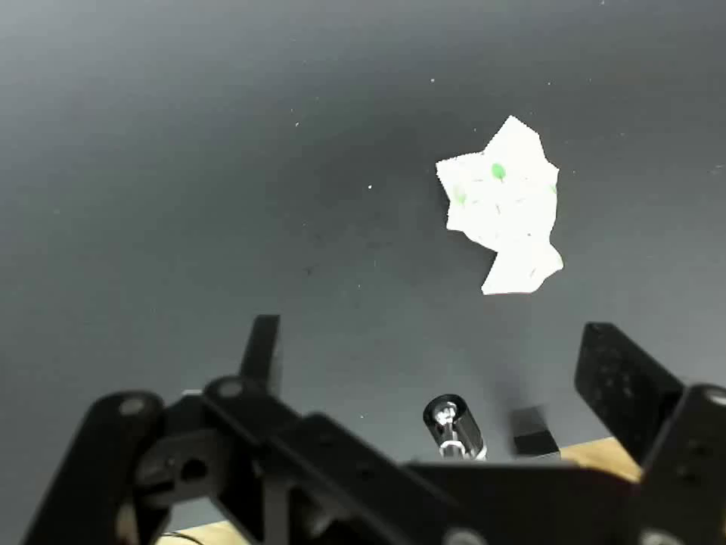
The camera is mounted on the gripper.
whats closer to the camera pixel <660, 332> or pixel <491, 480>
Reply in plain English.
Of pixel <660, 332> and pixel <491, 480>, the one in front from the camera's view is pixel <491, 480>.
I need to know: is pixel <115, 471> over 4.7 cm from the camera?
Yes
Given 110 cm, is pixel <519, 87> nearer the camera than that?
Yes
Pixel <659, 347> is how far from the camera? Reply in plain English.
Relative to the camera, pixel <659, 347> sits at a depth of 65.3 cm.
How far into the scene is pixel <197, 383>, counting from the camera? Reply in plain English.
The z-distance from the camera to pixel <197, 383> is 61.3 cm.
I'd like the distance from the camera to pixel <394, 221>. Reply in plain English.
From the viewpoint of this photo, pixel <394, 221> is 53.8 cm away.
